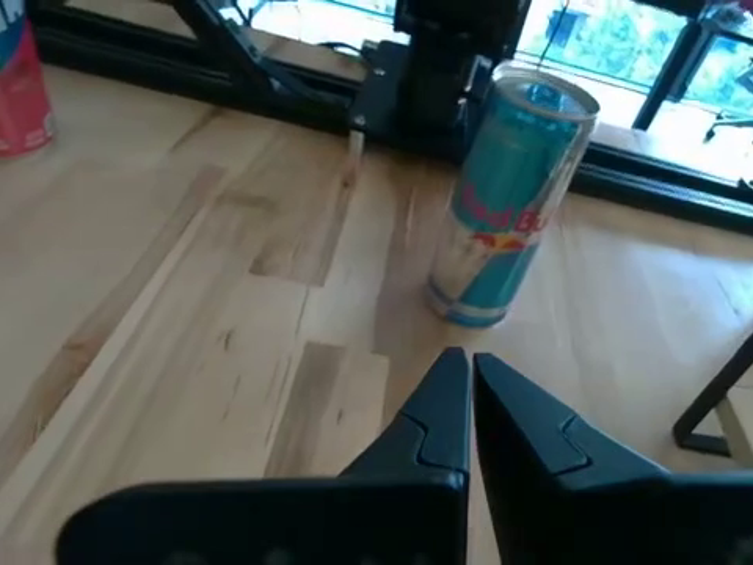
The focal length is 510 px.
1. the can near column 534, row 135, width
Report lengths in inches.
2.0 in
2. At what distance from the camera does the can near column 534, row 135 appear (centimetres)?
22.0 cm
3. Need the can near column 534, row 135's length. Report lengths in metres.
0.137 m
